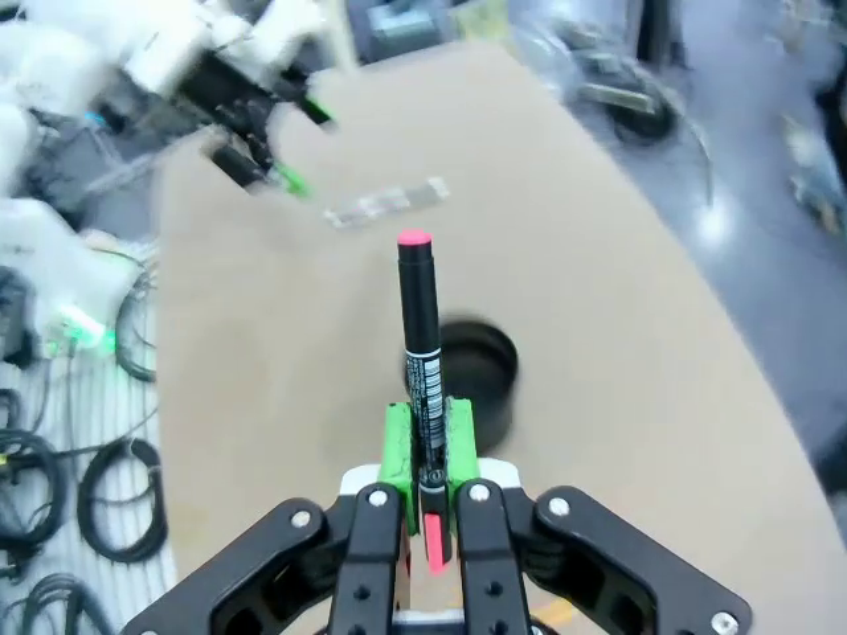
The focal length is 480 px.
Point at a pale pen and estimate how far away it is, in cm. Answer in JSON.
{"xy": [385, 201], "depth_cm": 54.0}
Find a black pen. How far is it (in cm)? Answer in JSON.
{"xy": [420, 332], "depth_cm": 11.8}
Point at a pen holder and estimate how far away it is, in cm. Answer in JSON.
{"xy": [489, 377], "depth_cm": 33.9}
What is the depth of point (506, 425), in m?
0.377
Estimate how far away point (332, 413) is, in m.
0.425
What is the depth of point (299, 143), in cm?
61.8
